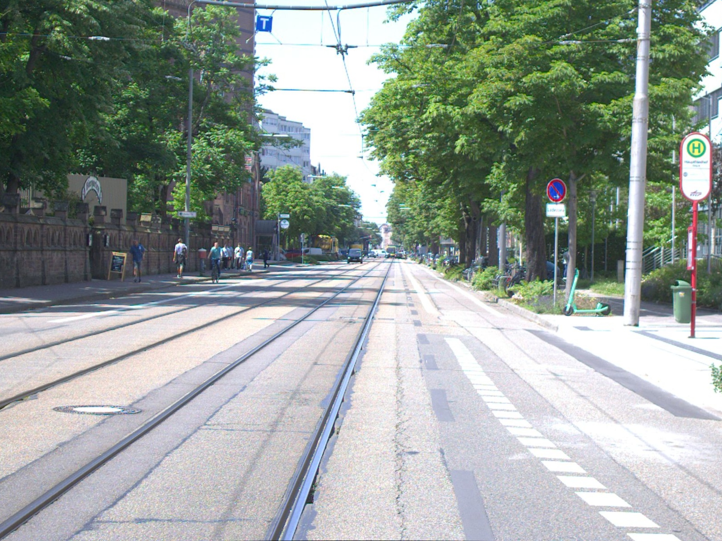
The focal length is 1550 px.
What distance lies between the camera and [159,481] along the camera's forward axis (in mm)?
9864

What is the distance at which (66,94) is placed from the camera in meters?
55.8

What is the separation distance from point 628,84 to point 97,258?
24480 millimetres

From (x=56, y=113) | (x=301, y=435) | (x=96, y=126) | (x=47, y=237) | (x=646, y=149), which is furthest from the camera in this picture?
(x=96, y=126)

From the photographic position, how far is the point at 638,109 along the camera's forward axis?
125ft

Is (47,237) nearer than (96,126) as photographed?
Yes

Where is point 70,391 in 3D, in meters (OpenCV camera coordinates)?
(-2.98, 1.24, 15.86)

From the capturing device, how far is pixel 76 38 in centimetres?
5236

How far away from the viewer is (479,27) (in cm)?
4308

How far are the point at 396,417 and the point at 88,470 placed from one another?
171 inches

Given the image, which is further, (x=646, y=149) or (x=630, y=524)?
(x=646, y=149)

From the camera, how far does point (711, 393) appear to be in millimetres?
17515

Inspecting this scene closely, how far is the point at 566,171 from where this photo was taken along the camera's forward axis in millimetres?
46928

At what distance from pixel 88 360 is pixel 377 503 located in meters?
11.4

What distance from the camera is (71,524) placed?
8425 millimetres

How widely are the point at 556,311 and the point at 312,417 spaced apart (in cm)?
2554

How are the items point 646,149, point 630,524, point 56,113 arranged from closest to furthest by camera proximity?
point 630,524
point 646,149
point 56,113

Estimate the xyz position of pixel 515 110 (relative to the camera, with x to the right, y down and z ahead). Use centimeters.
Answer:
(398, -410, 3990)

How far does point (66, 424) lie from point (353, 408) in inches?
126

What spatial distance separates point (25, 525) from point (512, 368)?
13.3 metres

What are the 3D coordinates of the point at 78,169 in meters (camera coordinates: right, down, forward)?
(-11.64, -4.13, 63.52)

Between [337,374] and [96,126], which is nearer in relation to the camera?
[337,374]

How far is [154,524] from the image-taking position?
855 centimetres
